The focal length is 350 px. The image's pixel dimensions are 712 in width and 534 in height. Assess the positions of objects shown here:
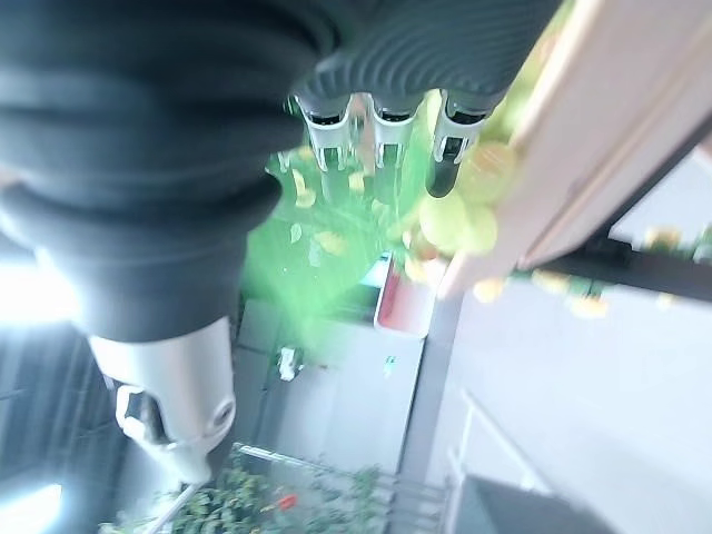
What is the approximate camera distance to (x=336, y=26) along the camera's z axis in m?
0.077

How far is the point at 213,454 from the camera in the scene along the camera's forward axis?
22.9 cm

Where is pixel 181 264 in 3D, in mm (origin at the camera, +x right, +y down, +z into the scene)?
(-56, -7, 126)

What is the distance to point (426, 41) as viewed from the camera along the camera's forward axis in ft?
0.400

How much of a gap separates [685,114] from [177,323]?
37.3 cm

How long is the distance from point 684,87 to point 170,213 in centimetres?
32.2

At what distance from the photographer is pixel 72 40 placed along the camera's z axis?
73 mm

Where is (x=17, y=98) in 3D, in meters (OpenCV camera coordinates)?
(-0.077, -0.045, 0.083)

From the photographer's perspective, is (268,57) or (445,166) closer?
(268,57)

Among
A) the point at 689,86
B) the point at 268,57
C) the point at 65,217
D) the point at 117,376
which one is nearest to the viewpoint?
the point at 268,57

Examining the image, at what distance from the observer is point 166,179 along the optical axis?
0.326 ft

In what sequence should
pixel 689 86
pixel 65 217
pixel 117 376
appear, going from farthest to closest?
1. pixel 689 86
2. pixel 117 376
3. pixel 65 217

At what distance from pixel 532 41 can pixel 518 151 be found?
129 millimetres

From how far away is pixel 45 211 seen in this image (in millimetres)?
103

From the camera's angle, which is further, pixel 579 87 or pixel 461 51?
pixel 579 87

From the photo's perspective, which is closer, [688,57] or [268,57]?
[268,57]

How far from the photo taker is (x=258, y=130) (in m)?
0.076

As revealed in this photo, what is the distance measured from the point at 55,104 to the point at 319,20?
0.218 feet

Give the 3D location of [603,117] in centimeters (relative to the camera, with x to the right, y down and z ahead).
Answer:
(17.9, -11.3, 23.8)

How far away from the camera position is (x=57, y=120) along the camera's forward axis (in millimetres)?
85

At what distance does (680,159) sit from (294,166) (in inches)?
14.46

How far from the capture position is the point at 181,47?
0.065 metres

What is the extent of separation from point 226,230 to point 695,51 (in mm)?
285
